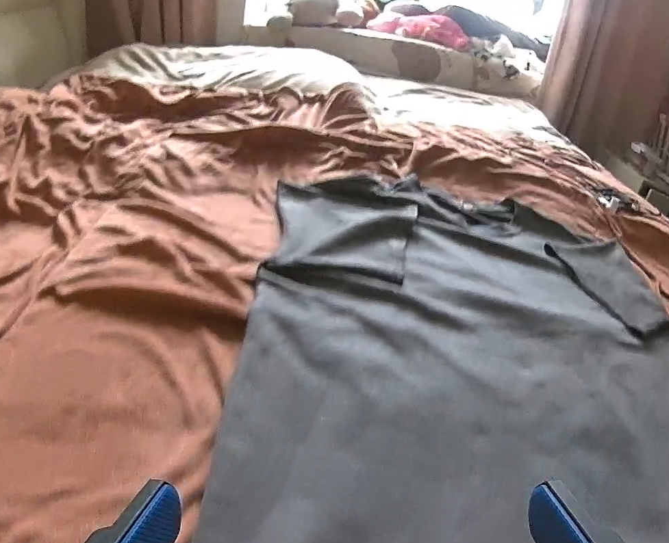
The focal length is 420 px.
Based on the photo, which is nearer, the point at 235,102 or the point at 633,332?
the point at 633,332

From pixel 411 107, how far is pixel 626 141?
105.4 cm

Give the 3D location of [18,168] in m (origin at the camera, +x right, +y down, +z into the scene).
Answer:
(-0.469, -0.184, 0.494)

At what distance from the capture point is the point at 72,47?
3.579 ft

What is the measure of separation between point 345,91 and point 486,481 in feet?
2.53

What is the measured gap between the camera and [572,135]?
142.8 cm

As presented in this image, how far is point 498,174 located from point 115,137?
2.061ft

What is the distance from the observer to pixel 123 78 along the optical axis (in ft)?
2.56

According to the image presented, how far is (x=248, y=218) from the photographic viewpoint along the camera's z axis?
0.50m

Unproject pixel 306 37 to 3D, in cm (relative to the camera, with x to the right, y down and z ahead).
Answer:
(-10.6, -86.5, 136.7)

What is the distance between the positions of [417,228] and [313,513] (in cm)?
37.6

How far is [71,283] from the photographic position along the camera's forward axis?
13.96 inches

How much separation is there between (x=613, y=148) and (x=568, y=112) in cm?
24.5

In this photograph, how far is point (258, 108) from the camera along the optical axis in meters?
0.82

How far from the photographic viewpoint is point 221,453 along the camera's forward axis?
0.22 meters

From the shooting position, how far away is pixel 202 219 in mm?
480

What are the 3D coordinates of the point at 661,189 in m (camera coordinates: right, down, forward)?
(1.168, -0.372, 1.183)

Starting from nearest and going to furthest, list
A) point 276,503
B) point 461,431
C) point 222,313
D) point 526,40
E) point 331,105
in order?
point 276,503
point 461,431
point 222,313
point 331,105
point 526,40

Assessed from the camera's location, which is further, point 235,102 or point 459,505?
point 235,102

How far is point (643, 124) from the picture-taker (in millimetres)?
1342

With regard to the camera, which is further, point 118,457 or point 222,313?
point 222,313

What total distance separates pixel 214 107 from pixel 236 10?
31.84 inches

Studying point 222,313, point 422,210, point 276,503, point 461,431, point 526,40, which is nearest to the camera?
point 276,503
